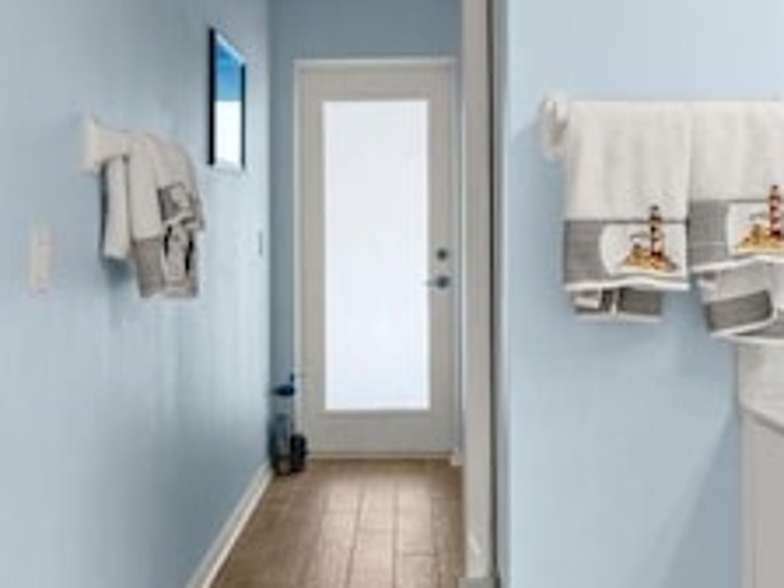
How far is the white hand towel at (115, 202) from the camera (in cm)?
226.9
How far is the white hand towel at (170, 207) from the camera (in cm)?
247.3
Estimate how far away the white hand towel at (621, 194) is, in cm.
173.0
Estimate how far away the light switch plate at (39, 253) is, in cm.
191.9
